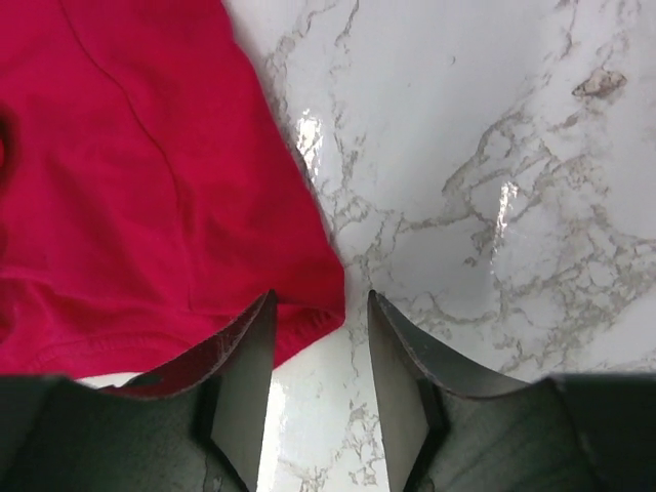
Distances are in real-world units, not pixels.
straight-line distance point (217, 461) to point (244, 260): 9.0 centimeters
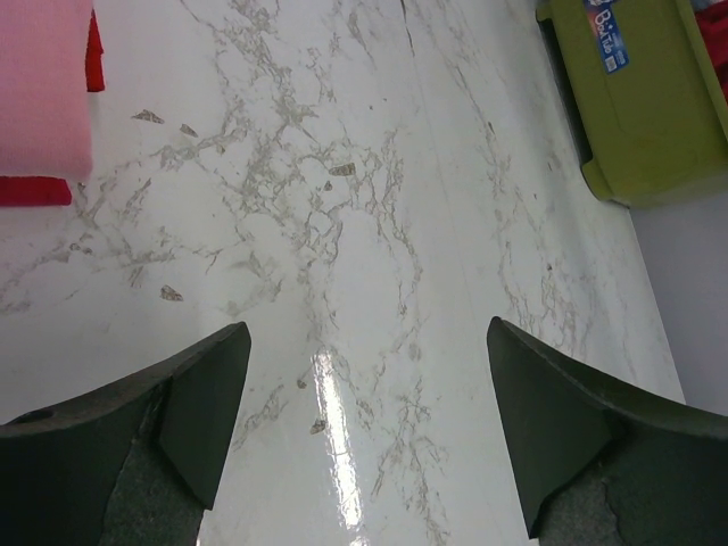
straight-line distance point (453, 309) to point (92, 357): 24.5 centimeters
